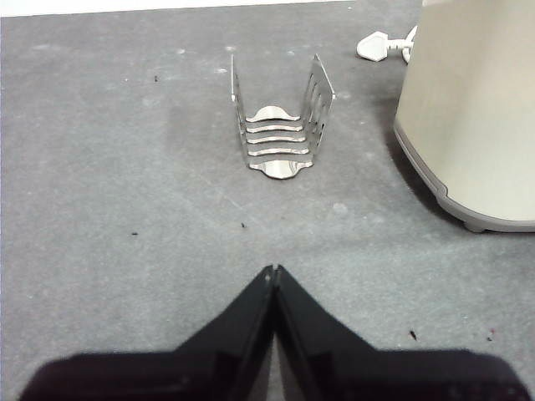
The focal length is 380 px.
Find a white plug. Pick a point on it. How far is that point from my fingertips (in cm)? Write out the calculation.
Where the fingertips would meet: pixel (273, 277), depth ≈ 13.3 cm
White plug: pixel (374, 48), depth ≈ 47.6 cm
Ahead = object depth − fingertip depth = 47.6 − 13.3 = 34.3 cm
Right of the fingertips ≈ 12.5 cm
Down from the fingertips ≈ -21.8 cm
Distance = √(ahead² + right² + down²) = √(34.3² + 12.5² + (-21.8)²) = 42.5 cm
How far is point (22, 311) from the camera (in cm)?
21.3
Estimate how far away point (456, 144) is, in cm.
22.9
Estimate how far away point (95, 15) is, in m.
0.615
